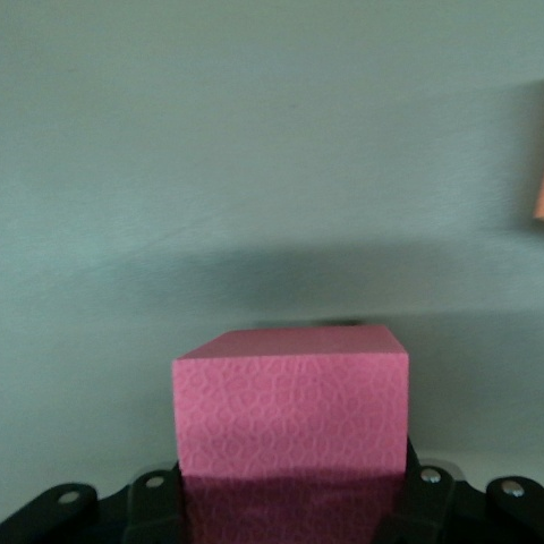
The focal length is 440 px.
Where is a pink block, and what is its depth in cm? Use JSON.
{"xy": [291, 414], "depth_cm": 11.1}
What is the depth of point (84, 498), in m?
0.10
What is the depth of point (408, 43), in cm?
18.4
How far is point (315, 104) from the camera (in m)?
0.20
